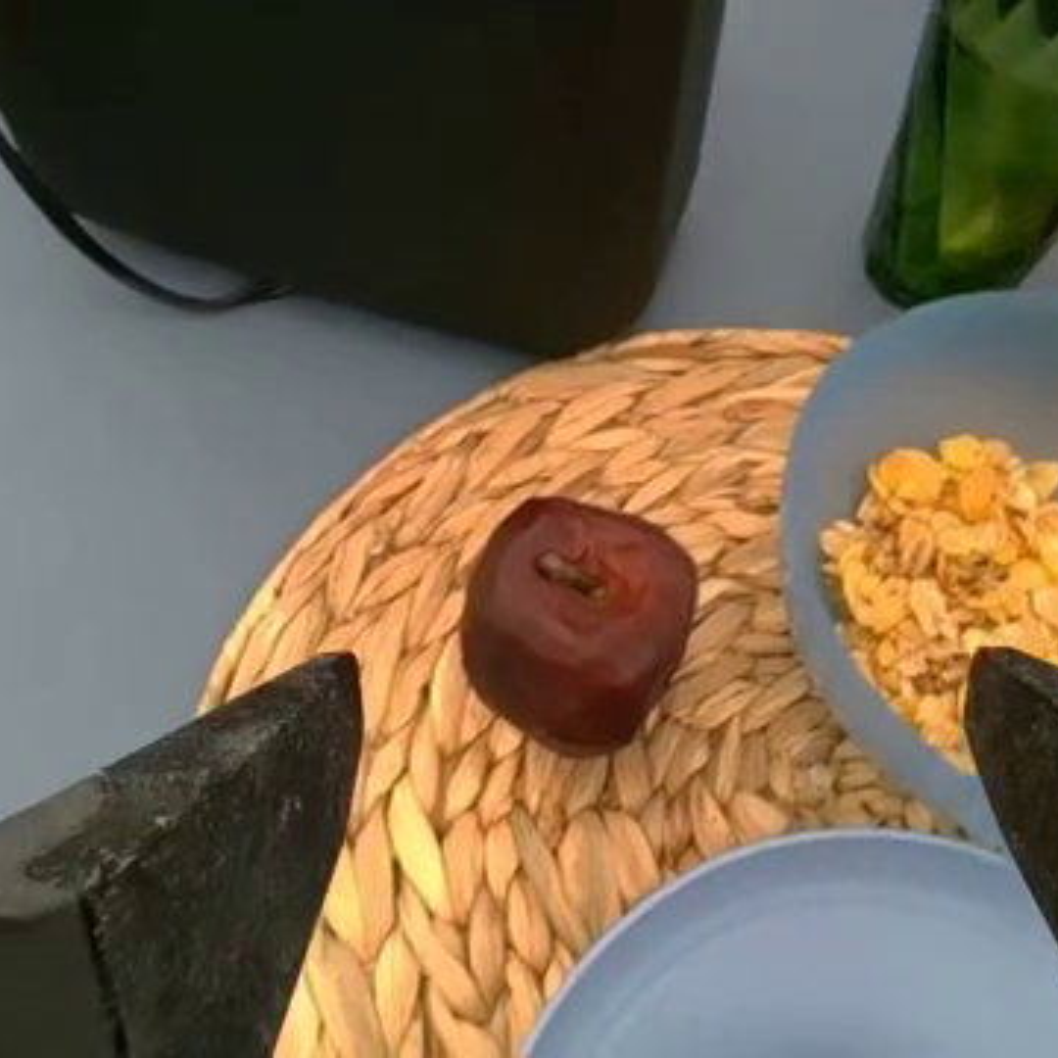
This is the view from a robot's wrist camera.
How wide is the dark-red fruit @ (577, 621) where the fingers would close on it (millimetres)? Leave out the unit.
55

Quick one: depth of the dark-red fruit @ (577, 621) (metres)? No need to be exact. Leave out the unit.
0.22

